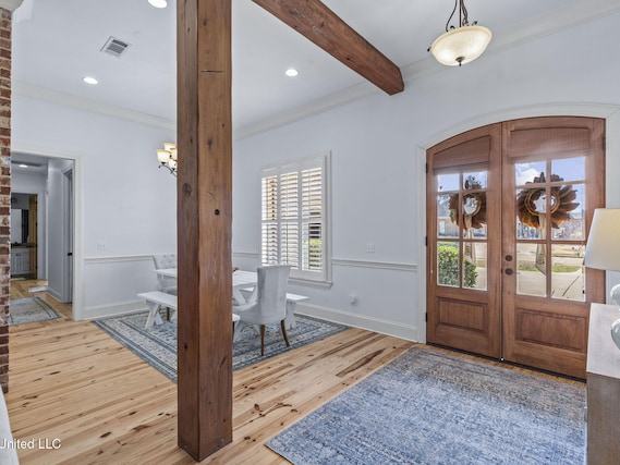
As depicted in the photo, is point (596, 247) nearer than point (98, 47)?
Yes

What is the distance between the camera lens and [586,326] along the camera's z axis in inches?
104

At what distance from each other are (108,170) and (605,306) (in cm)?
572

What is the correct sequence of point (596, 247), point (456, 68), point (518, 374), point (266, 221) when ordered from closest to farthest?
point (596, 247) → point (518, 374) → point (456, 68) → point (266, 221)

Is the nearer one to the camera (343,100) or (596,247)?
(596,247)

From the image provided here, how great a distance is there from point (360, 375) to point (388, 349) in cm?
69

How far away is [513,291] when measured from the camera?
300 cm

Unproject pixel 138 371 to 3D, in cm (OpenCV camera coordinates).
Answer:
(-150, 122, 288)

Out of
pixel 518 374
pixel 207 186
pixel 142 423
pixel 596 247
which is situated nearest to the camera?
pixel 596 247

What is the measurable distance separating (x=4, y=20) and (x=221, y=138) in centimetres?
210

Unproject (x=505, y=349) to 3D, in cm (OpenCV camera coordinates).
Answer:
(182, 109, 303)

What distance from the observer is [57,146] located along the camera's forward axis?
433 centimetres

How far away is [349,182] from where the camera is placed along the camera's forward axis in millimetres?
4213

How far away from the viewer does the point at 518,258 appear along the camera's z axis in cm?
299

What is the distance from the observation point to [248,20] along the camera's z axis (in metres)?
2.81

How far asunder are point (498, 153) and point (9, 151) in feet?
13.3

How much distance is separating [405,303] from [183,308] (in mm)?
2560

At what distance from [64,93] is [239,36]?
284cm

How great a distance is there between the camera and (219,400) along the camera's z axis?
185cm

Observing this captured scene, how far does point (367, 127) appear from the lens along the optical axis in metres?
4.02

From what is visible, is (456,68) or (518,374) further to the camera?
(456,68)

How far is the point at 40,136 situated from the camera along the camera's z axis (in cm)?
421

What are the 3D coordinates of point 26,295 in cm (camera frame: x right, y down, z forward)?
(-540, 121, 630)
